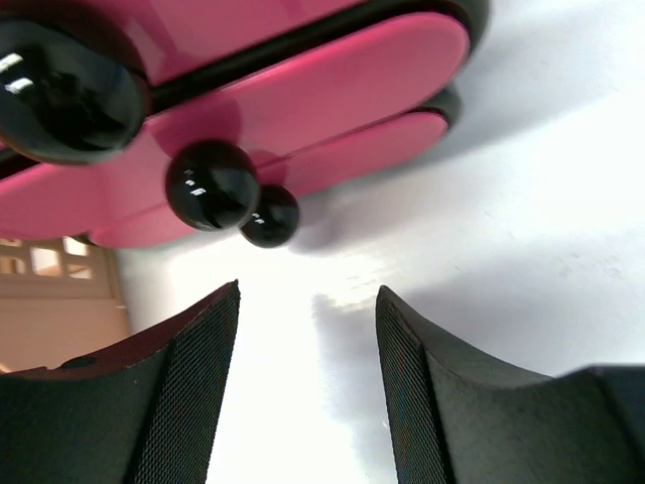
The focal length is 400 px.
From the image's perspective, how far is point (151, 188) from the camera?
14.9 cm

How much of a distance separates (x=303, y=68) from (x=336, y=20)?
0.015 meters

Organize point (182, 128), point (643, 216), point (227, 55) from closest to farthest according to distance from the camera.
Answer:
point (227, 55) < point (182, 128) < point (643, 216)

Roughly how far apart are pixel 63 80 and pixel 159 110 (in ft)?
0.137

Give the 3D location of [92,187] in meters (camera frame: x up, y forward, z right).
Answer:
(0.020, 0.138, -0.081)

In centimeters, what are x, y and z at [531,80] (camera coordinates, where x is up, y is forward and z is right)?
(8.6, 20.3, 11.0)

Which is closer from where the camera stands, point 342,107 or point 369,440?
point 342,107

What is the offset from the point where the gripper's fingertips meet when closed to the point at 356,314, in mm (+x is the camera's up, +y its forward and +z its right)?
(-19, 57, 24)

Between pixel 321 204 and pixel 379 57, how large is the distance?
111mm

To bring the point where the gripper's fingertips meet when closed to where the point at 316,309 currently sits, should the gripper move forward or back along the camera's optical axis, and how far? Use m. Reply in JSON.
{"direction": "forward", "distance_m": 0.062}

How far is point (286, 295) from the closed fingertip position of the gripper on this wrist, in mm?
68

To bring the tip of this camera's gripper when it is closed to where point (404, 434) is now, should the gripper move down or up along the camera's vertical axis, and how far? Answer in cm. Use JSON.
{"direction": "down", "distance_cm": 2.8}

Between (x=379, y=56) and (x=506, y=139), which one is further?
(x=506, y=139)

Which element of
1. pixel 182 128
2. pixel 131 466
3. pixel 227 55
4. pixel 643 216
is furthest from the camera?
pixel 643 216

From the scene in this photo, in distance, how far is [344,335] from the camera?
20.6 centimetres

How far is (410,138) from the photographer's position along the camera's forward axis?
0.173 m

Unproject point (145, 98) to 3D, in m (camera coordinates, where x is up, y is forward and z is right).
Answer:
(0.031, 0.084, -0.037)

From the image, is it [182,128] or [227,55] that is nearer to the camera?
[227,55]

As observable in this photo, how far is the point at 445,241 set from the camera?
0.202m

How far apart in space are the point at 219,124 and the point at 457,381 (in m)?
0.099

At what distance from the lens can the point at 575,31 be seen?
0.202m

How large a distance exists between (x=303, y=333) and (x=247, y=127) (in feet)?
0.394

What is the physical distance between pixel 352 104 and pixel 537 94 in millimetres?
127

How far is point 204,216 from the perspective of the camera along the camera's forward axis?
0.122m

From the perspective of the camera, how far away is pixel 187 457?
9.5 centimetres

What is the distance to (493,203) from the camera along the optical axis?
0.199 metres

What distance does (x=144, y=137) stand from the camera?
11.8 centimetres
